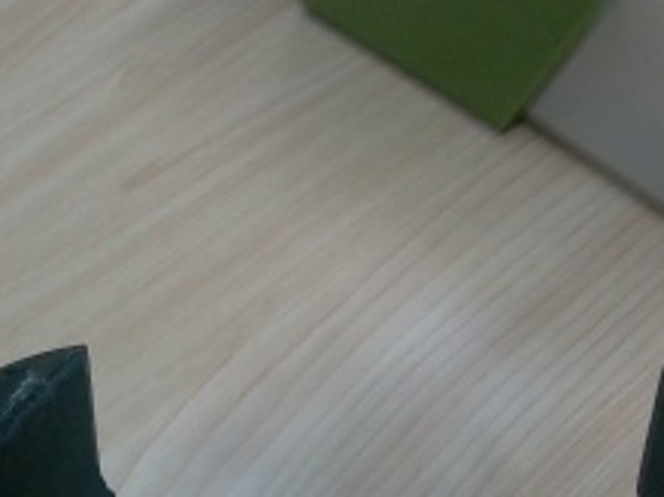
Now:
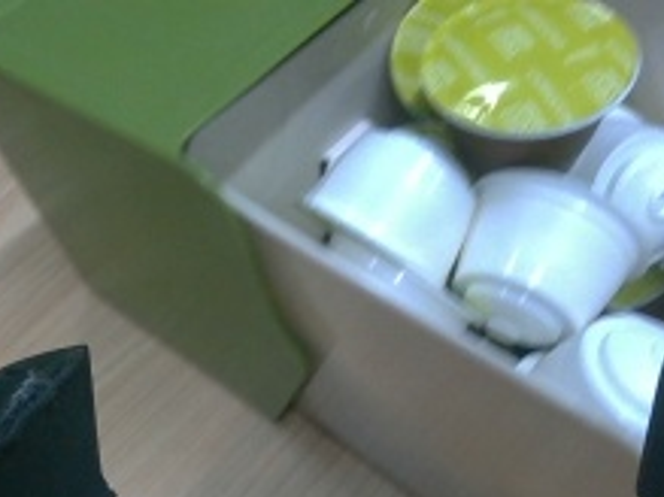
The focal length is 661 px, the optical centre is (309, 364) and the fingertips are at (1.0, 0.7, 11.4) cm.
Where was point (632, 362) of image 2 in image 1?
out of view
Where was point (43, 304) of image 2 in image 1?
[252, 20]
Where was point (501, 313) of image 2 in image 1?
out of view
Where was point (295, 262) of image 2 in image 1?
out of view
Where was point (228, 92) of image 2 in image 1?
out of view
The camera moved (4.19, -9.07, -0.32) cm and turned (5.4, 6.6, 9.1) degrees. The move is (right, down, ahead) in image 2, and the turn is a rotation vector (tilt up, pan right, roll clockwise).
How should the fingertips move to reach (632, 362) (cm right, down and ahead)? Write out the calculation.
Match in image 1: out of view, so can't triangulate
Depth by eye: about 15.3 cm
Right of the camera = (x - centre x) * depth / focal length = (632 - 309) * 15.3 / 661 = 7.5 cm
Down from the camera = (y - centre y) * depth / focal length = (362 - 364) * 15.3 / 661 = 0.0 cm
Offset = (right, down, depth) - fingertips = (7.5, 0.0, 15.3) - (1.0, 0.7, 11.4) = (6.5, -0.7, 3.9) cm
Between the fingers? no
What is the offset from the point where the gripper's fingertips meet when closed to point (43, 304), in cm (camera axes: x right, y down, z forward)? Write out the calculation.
Match in image 1: (252, 20)
Lens distortion: small
With the camera's turn undone = (252, 20) rotated by (-5.4, -6.6, -9.1) degrees = (130, 108)
Shift in y = 108 - 304 = -196 px
Pixels from centre = 108 - 364 = -256 px
Depth = (focal length * move down - pixels from centre * move ahead) / shift = (661 * (-9.07) - (-256) * (-0.32)) / (-196) = (-5995.27 - 81.92) / (-196) = -6077.19 / (-196) = 31.0 cm
Right of the camera = (x - centre x) * depth / focal length = (43 - 309) * 31.0 / 661 = -12.5 cm
Down from the camera = (y - centre y) * depth / focal length = (304 - 364) * 31.0 / 661 = -2.8 cm
Offset = (right, down, depth) - fingertips = (-12.5, -2.8, 31.0) - (1.0, 0.7, 11.4) = (-13.5, -3.5, 19.6) cm
Between the fingers? no
